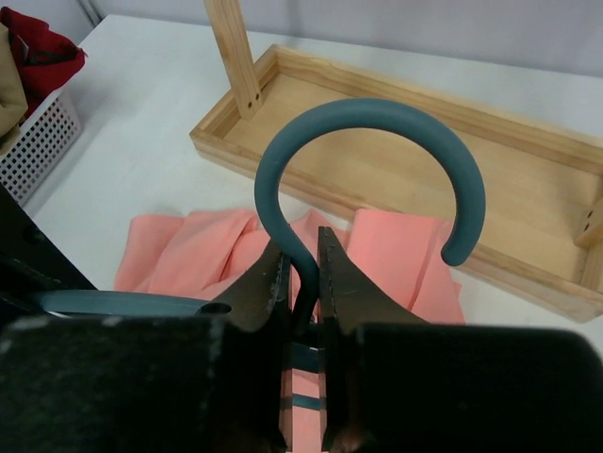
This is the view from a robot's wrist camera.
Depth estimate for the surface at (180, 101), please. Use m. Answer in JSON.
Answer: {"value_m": 0.589}
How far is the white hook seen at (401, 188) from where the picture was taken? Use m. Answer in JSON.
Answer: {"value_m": null}
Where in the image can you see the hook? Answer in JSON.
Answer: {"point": [367, 112]}
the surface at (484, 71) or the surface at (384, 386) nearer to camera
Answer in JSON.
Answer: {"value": "surface at (384, 386)"}
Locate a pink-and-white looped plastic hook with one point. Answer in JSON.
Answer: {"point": null}
